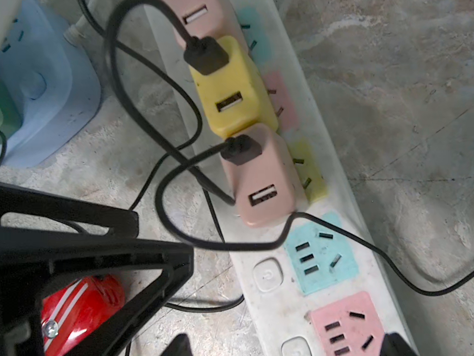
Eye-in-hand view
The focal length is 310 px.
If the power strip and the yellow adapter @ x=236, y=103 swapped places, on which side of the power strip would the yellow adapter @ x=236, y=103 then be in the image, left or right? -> Right.
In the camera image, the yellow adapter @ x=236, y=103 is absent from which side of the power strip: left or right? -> Right.
